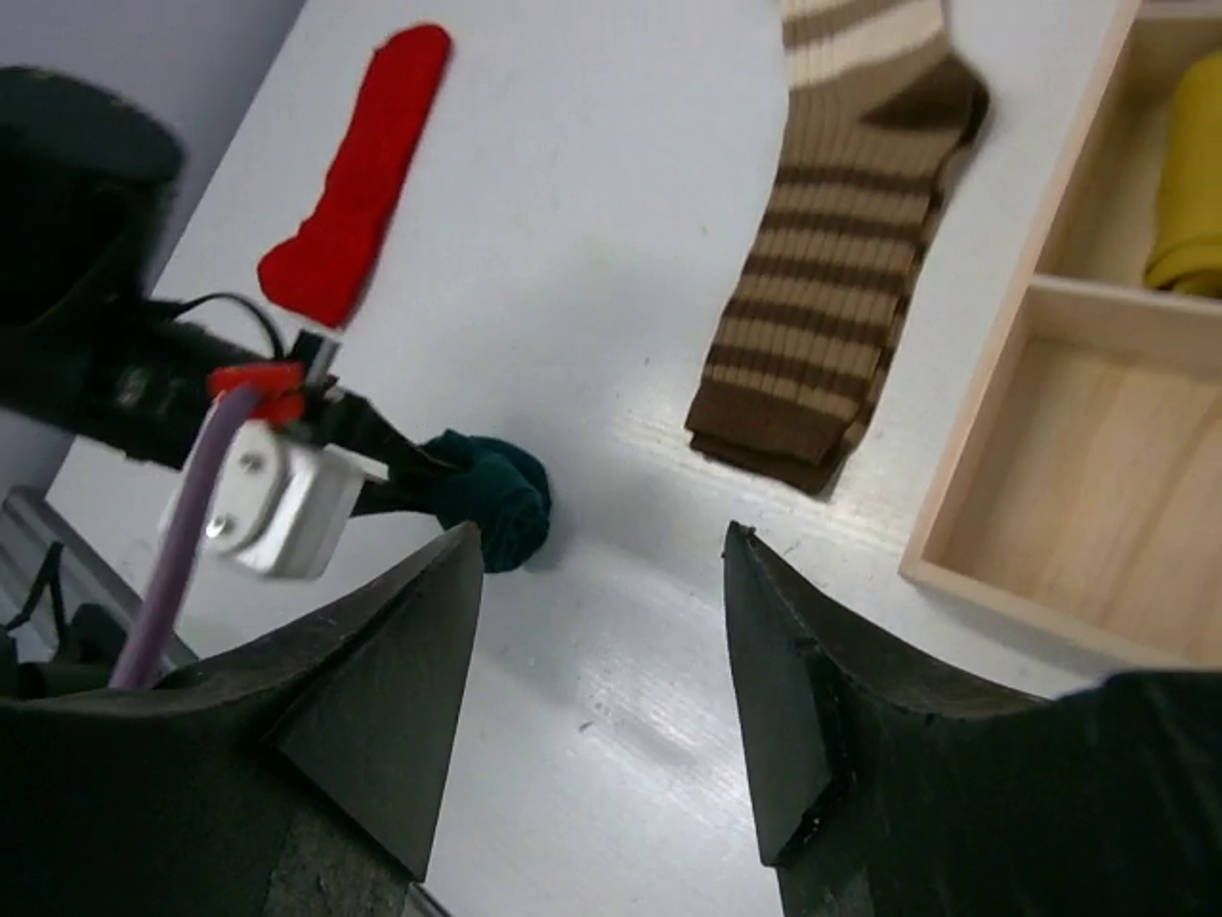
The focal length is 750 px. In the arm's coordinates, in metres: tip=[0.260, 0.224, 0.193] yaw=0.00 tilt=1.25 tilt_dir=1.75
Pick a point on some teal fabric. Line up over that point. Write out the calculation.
Teal fabric: pixel (503, 495)
Where the gripper would land: (840, 629)
Offset right in the image ≈ -0.139 m
Offset up in the image ≈ 0.063 m
Image right, in the arm's axes = (cos(yaw), sin(yaw)) = (cos(0.00), sin(0.00)) = (1.000, 0.000)
Image up, in the arm's axes = (-sin(yaw), cos(yaw)) = (0.000, 1.000)
Move = offset right * image right + offset up * image up = -0.139 * (1.000, 0.000) + 0.063 * (0.000, 1.000) = (-0.139, 0.063) m
New position = tip + move = (0.260, 0.224) + (-0.139, 0.063) = (0.121, 0.287) m
Length of the move = sqrt((-0.139)^2 + 0.063^2) = 0.153 m
Lined up to begin with (within 0.02 m)? 0.153 >= 0.02, so no
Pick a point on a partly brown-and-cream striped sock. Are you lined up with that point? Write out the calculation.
Partly brown-and-cream striped sock: pixel (884, 100)
Where the gripper would land: (840, 629)
Offset right in the image ≈ 0.045 m
Offset up in the image ≈ 0.239 m
Image right, in the arm's axes = (cos(yaw), sin(yaw)) = (cos(0.00), sin(0.00)) = (1.000, 0.000)
Image up, in the arm's axes = (-sin(yaw), cos(yaw)) = (0.000, 1.000)
Move = offset right * image right + offset up * image up = 0.045 * (1.000, 0.000) + 0.239 * (0.000, 1.000) = (0.045, 0.239) m
New position = tip + move = (0.260, 0.224) + (0.045, 0.239) = (0.305, 0.463) m
Length of the move = sqrt(0.045^2 + 0.239^2) = 0.243 m
Lined up (within 0.02 m)? 0.243 >= 0.02, so no
